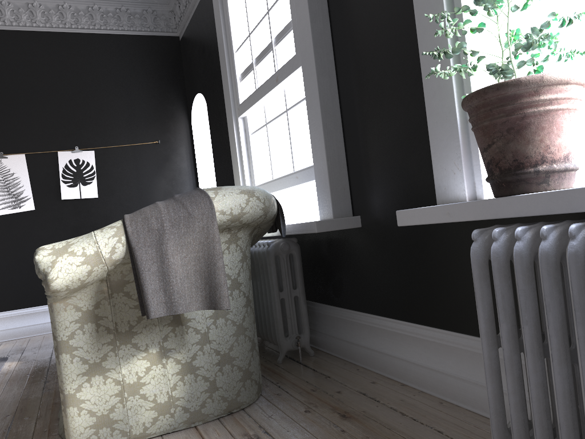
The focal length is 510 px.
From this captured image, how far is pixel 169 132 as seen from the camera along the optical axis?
6.50 metres

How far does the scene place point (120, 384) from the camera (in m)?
2.29

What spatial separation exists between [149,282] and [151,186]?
4.50 m

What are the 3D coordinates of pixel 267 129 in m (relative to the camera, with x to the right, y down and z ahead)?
(-0.20, -0.80, 4.06)

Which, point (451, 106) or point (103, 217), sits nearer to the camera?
point (451, 106)

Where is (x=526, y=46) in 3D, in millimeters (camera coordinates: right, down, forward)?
(685, -536, 1484)

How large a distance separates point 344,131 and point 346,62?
15.5 inches

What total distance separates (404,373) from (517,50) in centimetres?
171

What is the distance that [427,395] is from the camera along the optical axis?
2.46 m

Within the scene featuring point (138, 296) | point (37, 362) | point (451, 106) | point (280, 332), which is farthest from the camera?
point (37, 362)

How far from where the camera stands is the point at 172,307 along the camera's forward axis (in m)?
2.15

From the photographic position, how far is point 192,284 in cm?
224

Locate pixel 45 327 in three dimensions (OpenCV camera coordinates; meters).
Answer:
(-2.84, 1.12, 5.81)

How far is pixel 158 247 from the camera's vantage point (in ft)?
7.07

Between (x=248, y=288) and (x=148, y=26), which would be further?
(x=148, y=26)

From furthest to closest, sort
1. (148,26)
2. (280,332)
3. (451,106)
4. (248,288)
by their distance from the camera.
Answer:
(148,26) > (280,332) > (248,288) > (451,106)

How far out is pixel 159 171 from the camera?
6428 mm

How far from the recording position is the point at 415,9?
2.11 meters

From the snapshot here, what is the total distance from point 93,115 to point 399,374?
5.05m

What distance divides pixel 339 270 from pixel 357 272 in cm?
24

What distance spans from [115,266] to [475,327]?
5.15ft

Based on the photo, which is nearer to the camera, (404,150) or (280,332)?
(404,150)

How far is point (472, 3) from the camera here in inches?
76.3
